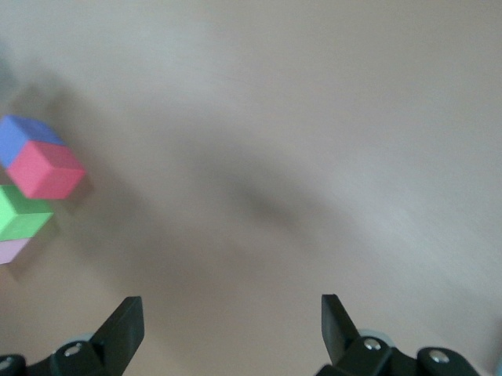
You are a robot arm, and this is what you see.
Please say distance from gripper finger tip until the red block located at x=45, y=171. I estimate 376 mm.
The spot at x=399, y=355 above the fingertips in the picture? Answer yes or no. No.
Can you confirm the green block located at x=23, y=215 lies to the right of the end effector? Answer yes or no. No
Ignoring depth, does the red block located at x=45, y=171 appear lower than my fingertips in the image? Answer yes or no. No.
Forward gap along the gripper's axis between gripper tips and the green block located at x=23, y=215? Close to 278 mm.
